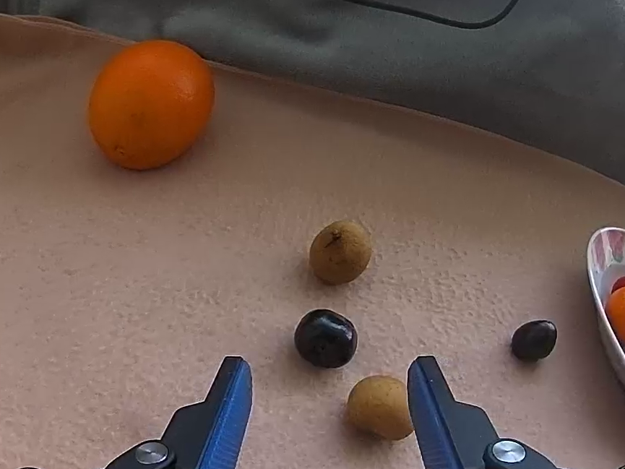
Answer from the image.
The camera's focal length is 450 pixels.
Question: If the gripper were lined up over the dark cherry at (324, 335) but meant to reach the orange at (152, 97), which way should it shift in the image, left or right?
Answer: Left.

Question: After a horizontal flip of the image, would the dark cherry at (324, 335) sit on the left side of the orange at (152, 97)?
Answer: Yes.

Question: Would someone be mistaken to describe the dark cherry at (324, 335) as bigger than the orange at (152, 97)?
Answer: Yes.

Question: Is a small cleared corner of the counter enough for the orange at (152, 97) if it's enough for the dark cherry at (324, 335)?
Answer: No.

